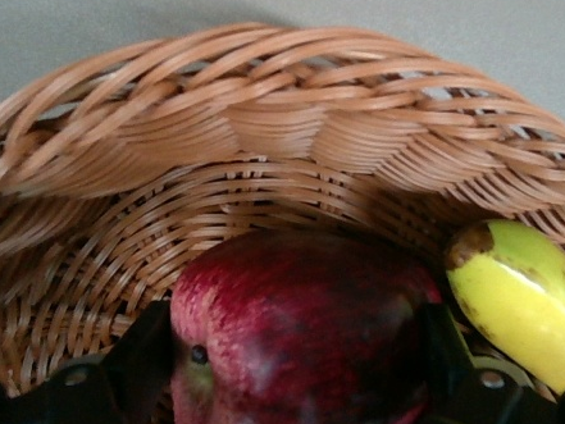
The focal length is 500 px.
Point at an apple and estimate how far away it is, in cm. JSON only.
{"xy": [297, 359], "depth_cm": 11.5}
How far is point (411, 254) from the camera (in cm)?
17.3
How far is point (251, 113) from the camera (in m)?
0.117
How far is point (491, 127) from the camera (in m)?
0.123
